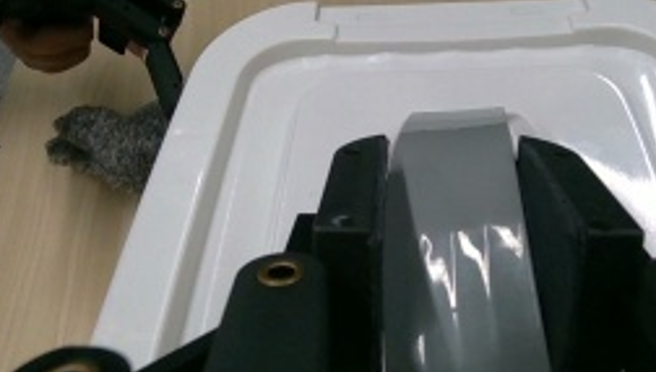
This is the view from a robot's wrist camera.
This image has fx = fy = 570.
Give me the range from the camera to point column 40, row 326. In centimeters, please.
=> approx. 33.4 cm
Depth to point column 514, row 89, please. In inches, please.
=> approx. 6.9 in
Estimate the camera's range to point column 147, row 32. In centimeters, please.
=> approx. 32.9 cm
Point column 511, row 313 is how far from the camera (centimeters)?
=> approx. 7.4 cm
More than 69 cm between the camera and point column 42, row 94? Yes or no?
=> no
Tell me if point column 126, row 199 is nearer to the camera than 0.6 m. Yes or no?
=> yes
